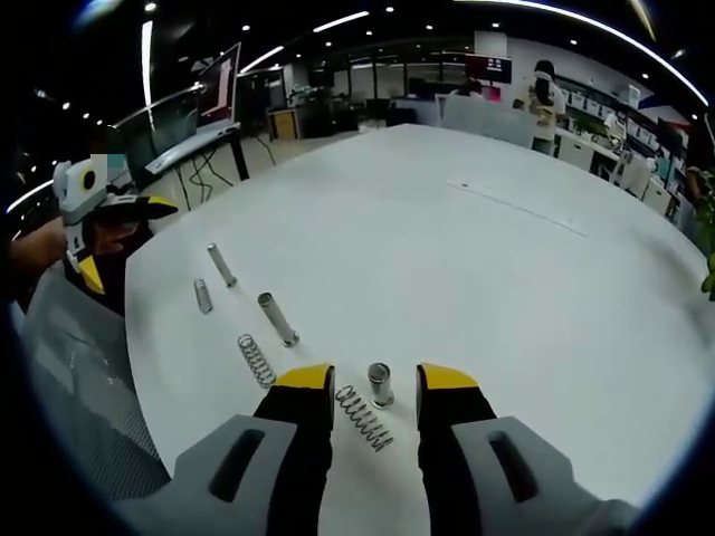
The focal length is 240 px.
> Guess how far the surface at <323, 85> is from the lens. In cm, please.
405.8 centimetres
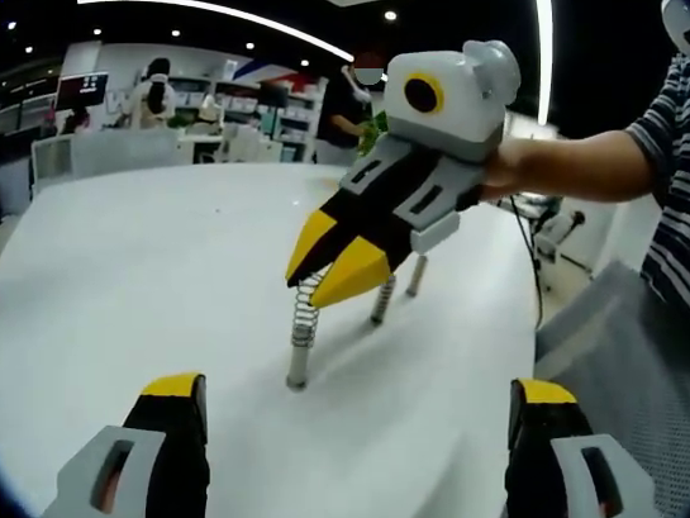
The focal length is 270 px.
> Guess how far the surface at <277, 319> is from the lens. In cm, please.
26.1 centimetres
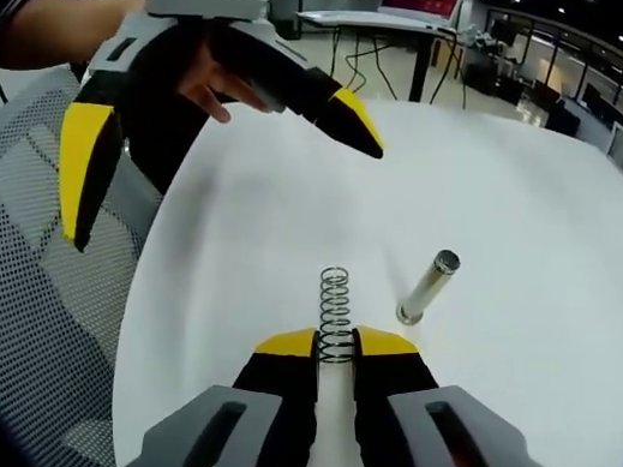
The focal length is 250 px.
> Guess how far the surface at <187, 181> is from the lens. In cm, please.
23.0 centimetres
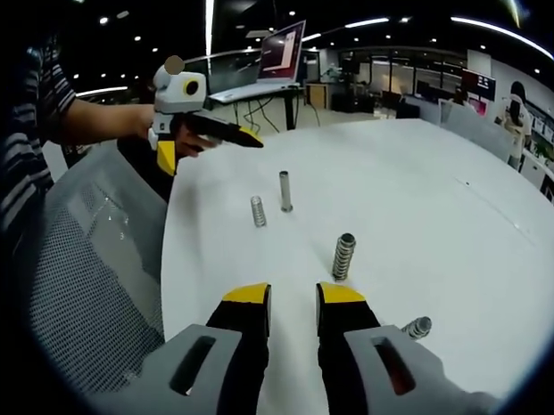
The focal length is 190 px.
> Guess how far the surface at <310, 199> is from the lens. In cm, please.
27.9 centimetres
